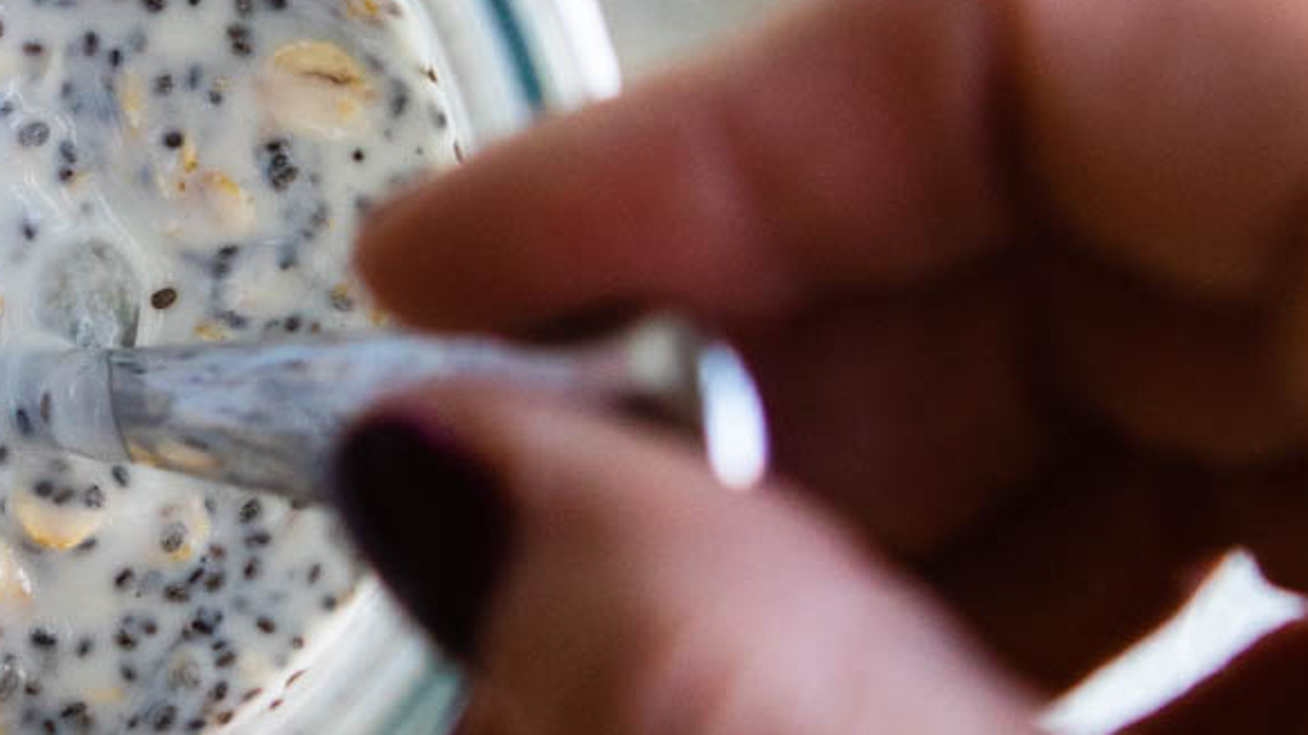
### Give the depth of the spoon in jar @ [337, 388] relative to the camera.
about 27.7 cm

